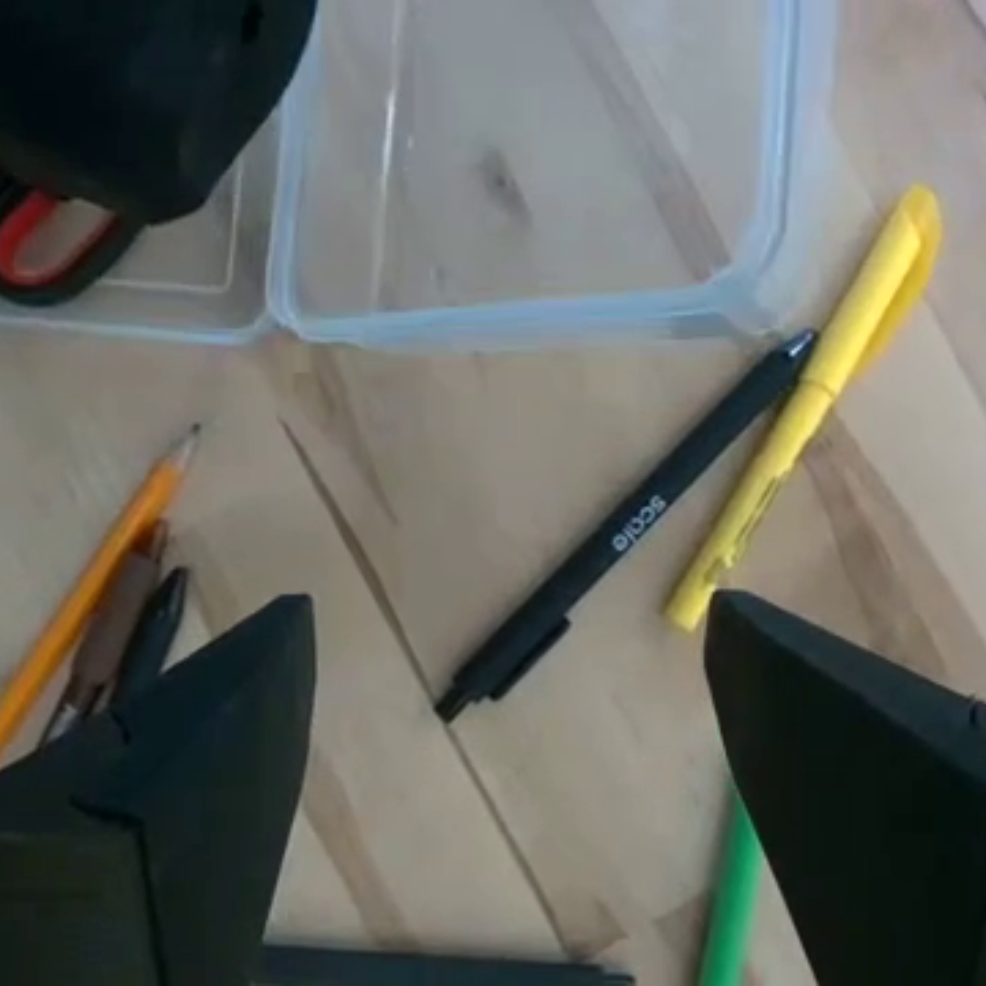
In a frame centered on the black pen at (x=631, y=521) with image x pointing right, is the x coordinate of the dark pen at (x=138, y=636) negative or positive?
negative
Which side edge of the image is the yellow pen at (x=812, y=398) not nearer to than the black pen at (x=631, y=521), right or left?
left
From the camera, which is not to the left of the other, the dark pen at (x=138, y=636) or the yellow pen at (x=812, y=398)?
the yellow pen
If you spun the picture half a turn, which of the dark pen at (x=138, y=636) or the yellow pen at (x=812, y=398) would sit higher in the frame?
the dark pen
